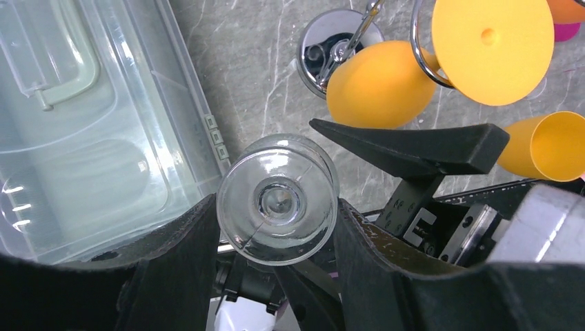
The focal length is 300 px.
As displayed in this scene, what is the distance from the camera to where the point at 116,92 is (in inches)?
10.35

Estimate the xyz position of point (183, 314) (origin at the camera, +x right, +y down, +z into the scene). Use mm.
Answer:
(-33, 45, 90)

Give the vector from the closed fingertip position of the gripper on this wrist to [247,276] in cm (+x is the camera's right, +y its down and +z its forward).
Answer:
(-4.7, 11.2, 20.4)

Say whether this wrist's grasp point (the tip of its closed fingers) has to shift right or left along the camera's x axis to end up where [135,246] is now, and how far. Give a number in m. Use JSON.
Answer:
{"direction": "left", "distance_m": 0.039}

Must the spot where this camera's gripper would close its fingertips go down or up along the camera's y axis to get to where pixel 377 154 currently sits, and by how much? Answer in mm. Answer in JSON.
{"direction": "up", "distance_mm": 25}

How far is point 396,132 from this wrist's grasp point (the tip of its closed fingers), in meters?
0.078

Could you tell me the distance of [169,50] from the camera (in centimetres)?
33.7

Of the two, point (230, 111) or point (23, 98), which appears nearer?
point (23, 98)

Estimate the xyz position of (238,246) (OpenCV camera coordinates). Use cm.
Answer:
(-2.4, 3.6, 13.6)

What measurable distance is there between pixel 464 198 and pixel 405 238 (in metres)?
0.426

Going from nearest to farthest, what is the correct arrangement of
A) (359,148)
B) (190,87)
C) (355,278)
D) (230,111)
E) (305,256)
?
(355,278) → (305,256) → (359,148) → (190,87) → (230,111)

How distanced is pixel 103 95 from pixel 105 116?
0.019 meters

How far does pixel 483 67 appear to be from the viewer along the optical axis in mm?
158

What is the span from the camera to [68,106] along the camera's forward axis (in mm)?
261

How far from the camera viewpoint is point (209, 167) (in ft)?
1.107

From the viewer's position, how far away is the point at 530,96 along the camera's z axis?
0.518m

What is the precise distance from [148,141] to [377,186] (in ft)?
1.196

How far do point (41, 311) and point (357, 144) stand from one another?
16.9 centimetres

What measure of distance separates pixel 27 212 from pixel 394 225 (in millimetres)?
301

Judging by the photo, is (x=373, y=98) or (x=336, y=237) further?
(x=373, y=98)

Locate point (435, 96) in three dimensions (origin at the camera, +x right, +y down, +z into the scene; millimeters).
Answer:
(245, -120, 504)

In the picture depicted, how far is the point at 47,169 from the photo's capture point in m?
0.264

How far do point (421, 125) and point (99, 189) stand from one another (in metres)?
0.469

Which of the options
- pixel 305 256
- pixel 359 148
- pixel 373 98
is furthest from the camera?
pixel 373 98

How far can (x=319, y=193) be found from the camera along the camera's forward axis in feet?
0.437

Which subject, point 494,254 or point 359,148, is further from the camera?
point 359,148

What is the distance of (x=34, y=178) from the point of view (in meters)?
0.261
